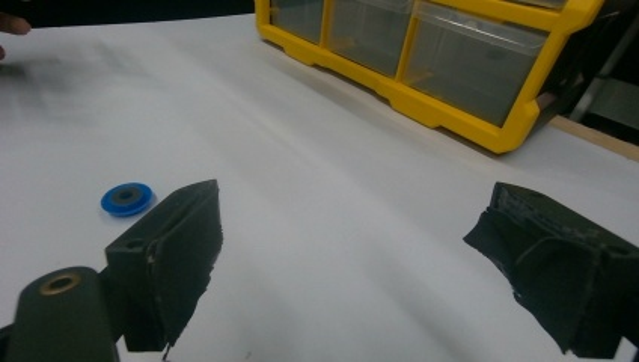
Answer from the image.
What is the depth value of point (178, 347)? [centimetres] roughly 15 cm
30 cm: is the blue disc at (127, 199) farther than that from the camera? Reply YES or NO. NO
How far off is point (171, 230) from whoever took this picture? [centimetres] roughly 7 cm
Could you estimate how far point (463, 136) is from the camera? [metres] roughly 0.31 m
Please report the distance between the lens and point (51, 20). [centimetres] roughly 48 cm
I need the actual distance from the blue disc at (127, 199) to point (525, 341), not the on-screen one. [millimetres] roughly 238 mm
